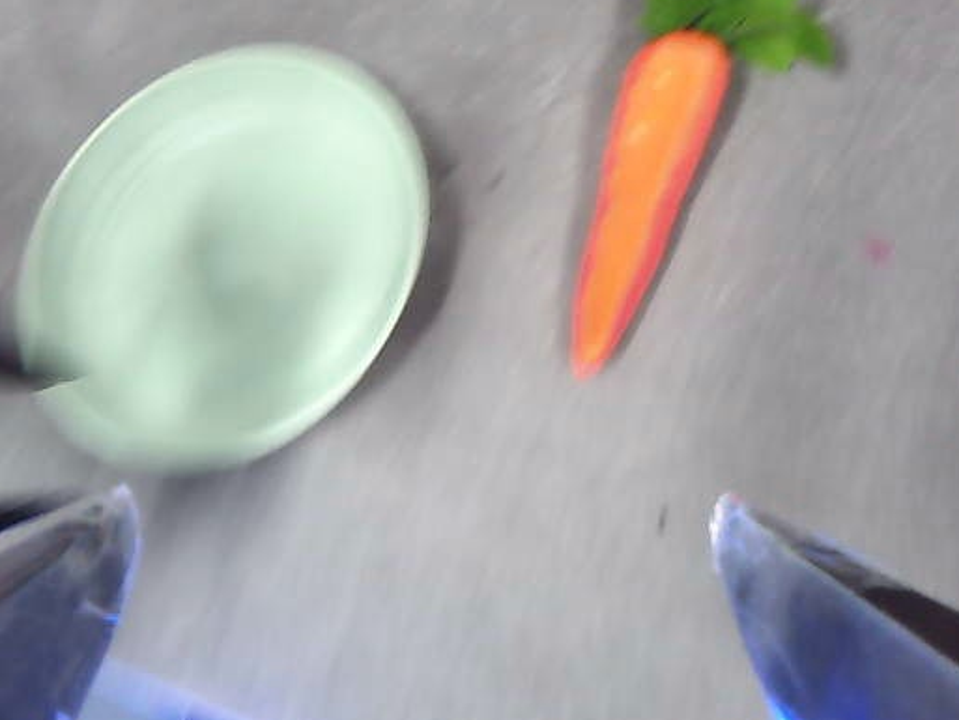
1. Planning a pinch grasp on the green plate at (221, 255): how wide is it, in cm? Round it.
23 centimeters
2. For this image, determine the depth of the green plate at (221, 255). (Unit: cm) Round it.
41 centimeters
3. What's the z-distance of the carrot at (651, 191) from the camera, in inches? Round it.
13 inches
